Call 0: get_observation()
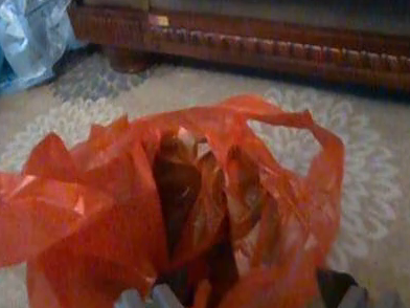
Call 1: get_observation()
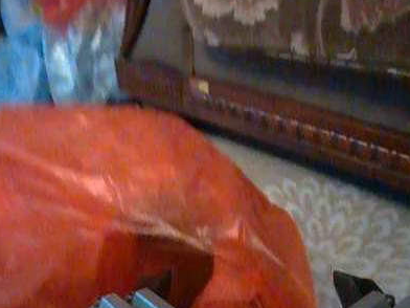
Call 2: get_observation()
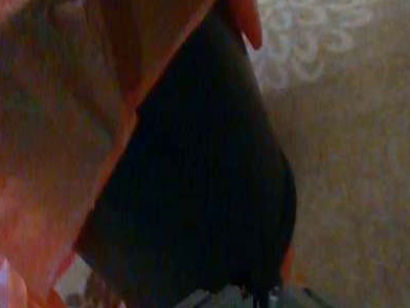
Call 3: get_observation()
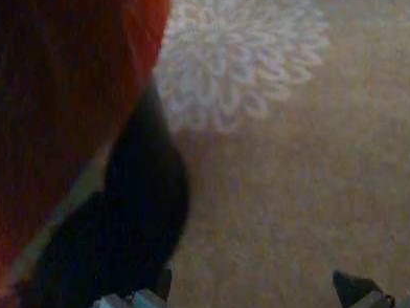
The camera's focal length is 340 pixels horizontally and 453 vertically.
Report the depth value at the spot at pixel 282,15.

The spot at pixel 282,15 has a depth from the camera of 68.6 cm.

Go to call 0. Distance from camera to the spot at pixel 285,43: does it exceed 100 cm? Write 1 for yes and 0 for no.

0

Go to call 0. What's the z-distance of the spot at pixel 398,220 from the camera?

The distance from the camera to the spot at pixel 398,220 is 60.7 cm.

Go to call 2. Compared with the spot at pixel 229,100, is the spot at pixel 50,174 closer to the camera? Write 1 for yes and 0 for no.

1

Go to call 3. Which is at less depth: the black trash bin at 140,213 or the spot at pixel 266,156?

Between the black trash bin at 140,213 and the spot at pixel 266,156, the one closer to the camera is the black trash bin at 140,213.

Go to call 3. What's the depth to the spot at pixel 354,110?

The depth of the spot at pixel 354,110 is 48.3 cm.

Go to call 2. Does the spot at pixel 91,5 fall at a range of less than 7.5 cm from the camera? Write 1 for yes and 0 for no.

0

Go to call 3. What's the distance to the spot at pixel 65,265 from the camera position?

The depth of the spot at pixel 65,265 is 34.1 cm.

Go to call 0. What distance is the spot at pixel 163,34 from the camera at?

The spot at pixel 163,34 lies at roughly 89.5 cm from the camera.

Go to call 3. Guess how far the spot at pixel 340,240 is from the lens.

From the lens, the spot at pixel 340,240 is about 36.5 cm away.

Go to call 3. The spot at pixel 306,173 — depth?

The z-distance from the camera to the spot at pixel 306,173 is 43.3 cm.

